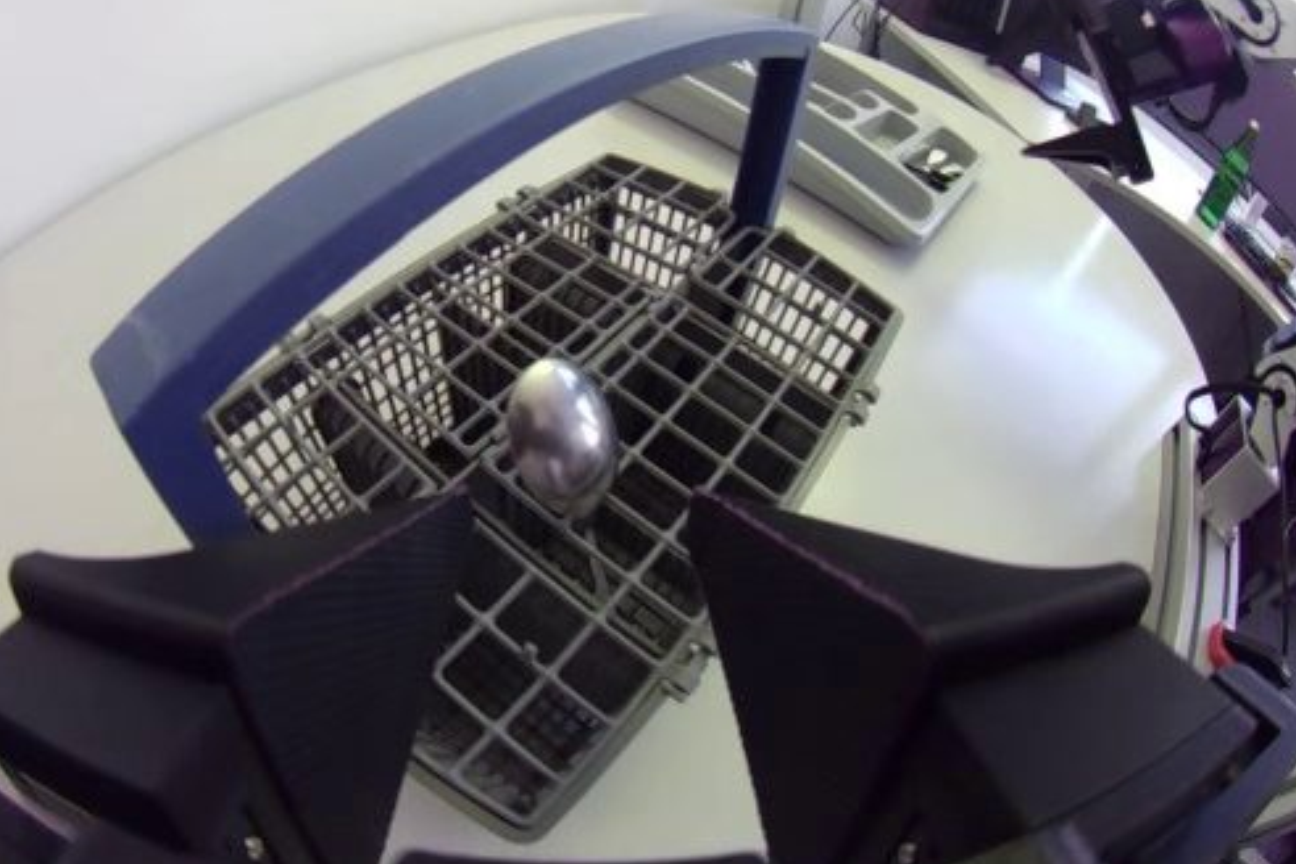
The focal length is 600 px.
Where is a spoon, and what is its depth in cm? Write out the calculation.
Pixel: (562, 435)
Endpoints: (511, 456), (611, 423)
Apparent size = sqrt((611 - 511)**2 + (456 - 423)**2) = 105 px
True size ~ 2.3 cm
Depth = focal length * true size / apparent size = 600 * 2.3 / 105 = 13.1 cm
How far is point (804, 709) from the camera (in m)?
0.061
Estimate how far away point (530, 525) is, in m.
0.147
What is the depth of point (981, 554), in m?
0.265
